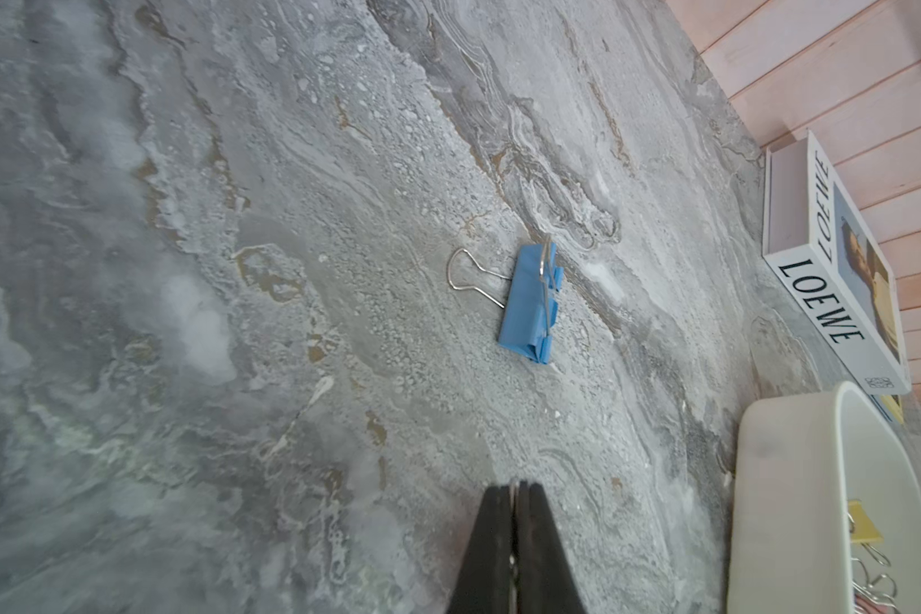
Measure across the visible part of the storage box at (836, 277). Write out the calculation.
True size ≈ 30.0 cm
Edges: (767, 156), (902, 393)
Size in pixels = √((902 - 767)² + (393 - 156)²) = 273 px
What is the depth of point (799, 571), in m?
0.201
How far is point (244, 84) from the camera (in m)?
0.139
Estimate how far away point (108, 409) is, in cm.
10.0
